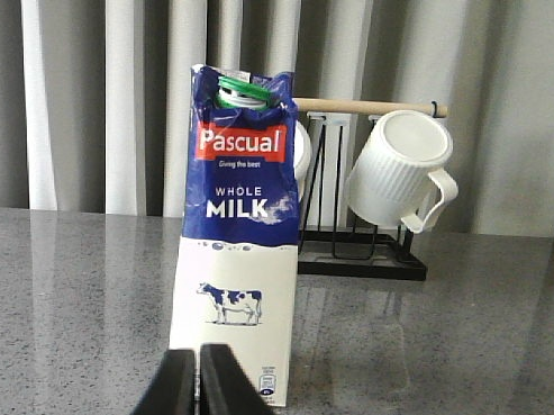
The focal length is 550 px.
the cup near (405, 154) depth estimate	51.9 cm.
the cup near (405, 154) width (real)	9.6 cm.
